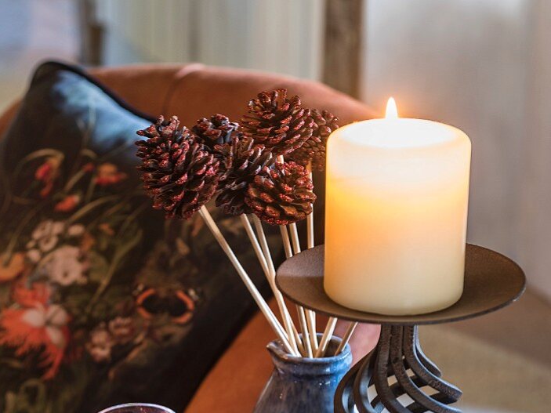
Length of the lit white pillar candle near (396,215) (meters)? Roughly is fine. Leave out the unit.
Answer:
0.10
Give me the depth of the lit white pillar candle near (396,215). (in meters) Roughly is fine. Leave out the unit.
Answer:
0.86
Width of the lit white pillar candle near (396,215) please. (in meters) Roughly is fine. Leave out the unit.
Answer:
0.07
